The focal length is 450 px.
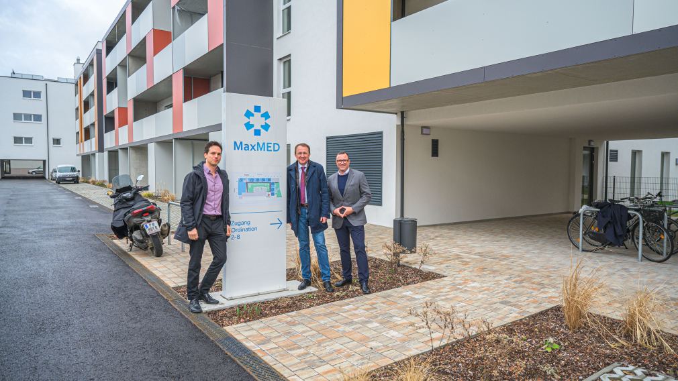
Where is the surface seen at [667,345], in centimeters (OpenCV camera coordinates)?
(272, 128, 374)

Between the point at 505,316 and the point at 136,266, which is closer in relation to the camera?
the point at 505,316

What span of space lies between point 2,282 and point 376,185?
8437 mm

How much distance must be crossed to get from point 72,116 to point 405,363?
5915 centimetres

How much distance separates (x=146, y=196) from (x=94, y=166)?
84.2ft

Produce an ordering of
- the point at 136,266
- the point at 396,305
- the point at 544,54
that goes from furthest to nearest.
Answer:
the point at 136,266 > the point at 544,54 > the point at 396,305

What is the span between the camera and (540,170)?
15.6m

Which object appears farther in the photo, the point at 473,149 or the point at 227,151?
the point at 473,149

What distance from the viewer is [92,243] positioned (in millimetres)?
9477

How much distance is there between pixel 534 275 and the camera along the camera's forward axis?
6.72m

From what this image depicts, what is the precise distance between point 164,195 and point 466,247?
14.9 meters

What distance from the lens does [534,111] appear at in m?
9.14

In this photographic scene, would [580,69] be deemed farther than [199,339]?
Yes

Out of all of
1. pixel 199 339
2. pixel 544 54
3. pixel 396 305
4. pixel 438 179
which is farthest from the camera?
pixel 438 179

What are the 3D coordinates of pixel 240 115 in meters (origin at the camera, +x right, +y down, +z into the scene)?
(-1.17, -0.89, 5.39)

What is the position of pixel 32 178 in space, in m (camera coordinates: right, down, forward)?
(-35.89, -1.45, 52.97)

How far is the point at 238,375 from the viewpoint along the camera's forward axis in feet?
11.4

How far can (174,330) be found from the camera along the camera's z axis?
14.6 ft

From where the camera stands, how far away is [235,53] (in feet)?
19.5

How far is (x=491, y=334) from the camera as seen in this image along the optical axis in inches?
159

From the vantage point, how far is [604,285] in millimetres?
5434

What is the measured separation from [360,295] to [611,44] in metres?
4.32

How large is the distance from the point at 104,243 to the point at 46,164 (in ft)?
165
